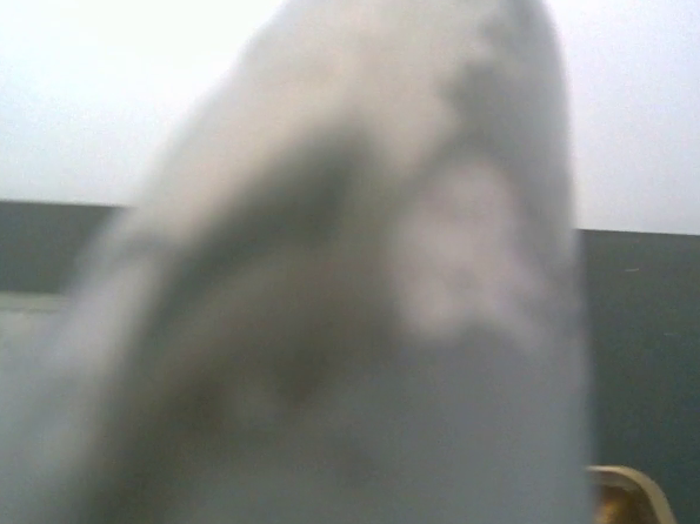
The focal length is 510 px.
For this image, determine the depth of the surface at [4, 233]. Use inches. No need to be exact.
about 24 inches
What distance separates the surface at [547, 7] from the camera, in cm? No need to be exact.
about 46 centimeters
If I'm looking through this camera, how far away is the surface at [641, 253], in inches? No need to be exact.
about 21 inches
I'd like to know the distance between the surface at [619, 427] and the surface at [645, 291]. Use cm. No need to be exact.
about 17 centimeters
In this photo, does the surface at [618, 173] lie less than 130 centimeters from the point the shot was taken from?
yes
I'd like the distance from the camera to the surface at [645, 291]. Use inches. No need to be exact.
about 19 inches
